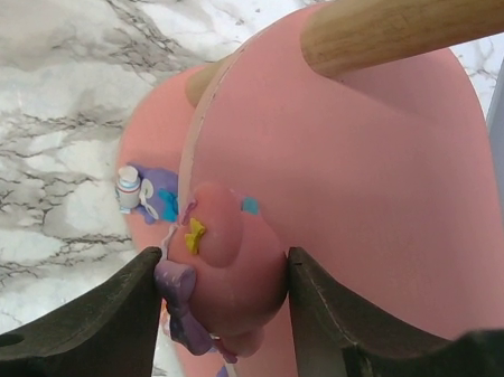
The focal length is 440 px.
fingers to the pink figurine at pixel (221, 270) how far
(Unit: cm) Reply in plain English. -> Measured from the fingertips, the pink figurine at pixel (221, 270) is 1.3 centimeters away.
